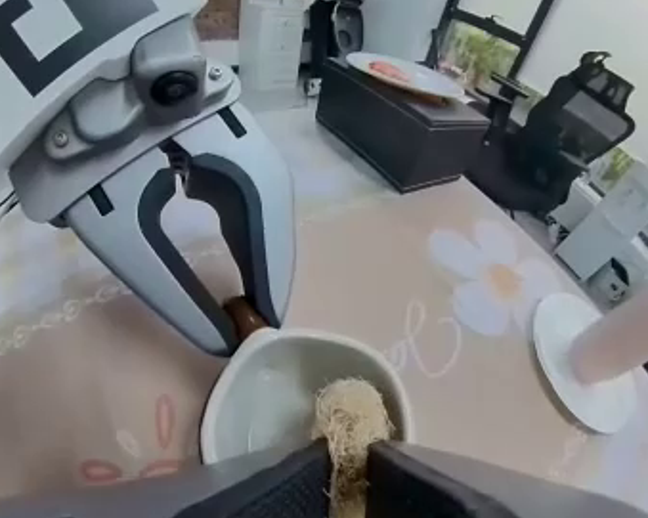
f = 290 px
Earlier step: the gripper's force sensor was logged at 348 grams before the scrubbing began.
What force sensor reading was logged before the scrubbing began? 348 grams
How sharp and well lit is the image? The scene is brightly lit, but the image is somewhat soft and lacks fine detail.
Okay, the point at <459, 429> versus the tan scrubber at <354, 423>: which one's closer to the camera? The tan scrubber at <354, 423>.
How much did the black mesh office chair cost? Can't tell from the photo
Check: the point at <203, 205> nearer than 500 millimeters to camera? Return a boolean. True
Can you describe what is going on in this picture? Two robot grippers work over a table with a floral cloth, one at the rim of a pale bowl-like container and the other holding a tan fibrous object inside it, with an office chair and windows in the background.
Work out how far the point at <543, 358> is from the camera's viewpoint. 208 millimeters.
